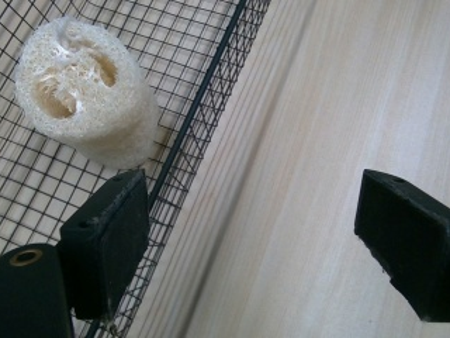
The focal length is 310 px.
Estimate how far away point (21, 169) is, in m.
0.23
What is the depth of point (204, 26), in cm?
24.8
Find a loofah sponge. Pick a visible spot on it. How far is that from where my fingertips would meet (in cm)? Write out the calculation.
Where the fingertips would meet: at (252, 189), depth ≈ 11.4 cm
Loofah sponge: at (85, 95), depth ≈ 15.4 cm
Ahead = object depth − fingertip depth = 15.4 − 11.4 = 4.0 cm
Right of the fingertips ≈ -8.1 cm
Down from the fingertips ≈ -4.5 cm
Straight-line distance = √(ahead² + right² + down²) = √(4.0² + (-8.1)² + (-4.5)²) = 10.1 cm
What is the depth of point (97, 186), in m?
0.22
